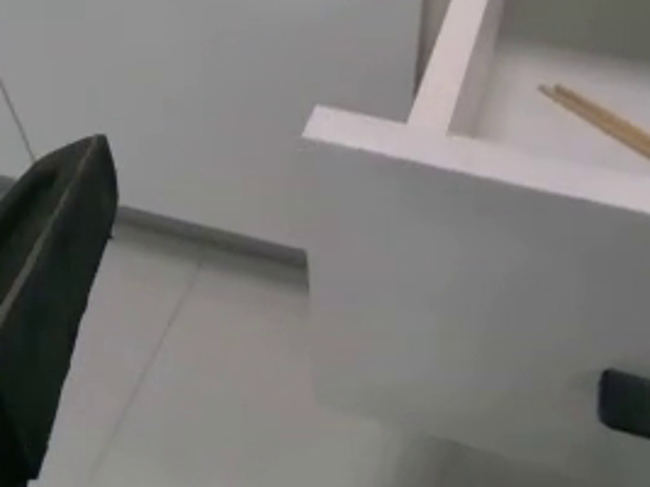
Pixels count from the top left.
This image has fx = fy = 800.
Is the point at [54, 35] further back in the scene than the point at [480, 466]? No
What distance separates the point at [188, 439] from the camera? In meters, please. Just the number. 0.745
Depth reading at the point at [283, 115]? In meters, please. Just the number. 0.621
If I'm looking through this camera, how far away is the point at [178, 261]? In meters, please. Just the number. 0.852
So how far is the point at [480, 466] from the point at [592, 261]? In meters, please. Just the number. 0.497
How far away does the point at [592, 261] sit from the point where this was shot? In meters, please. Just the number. 0.282
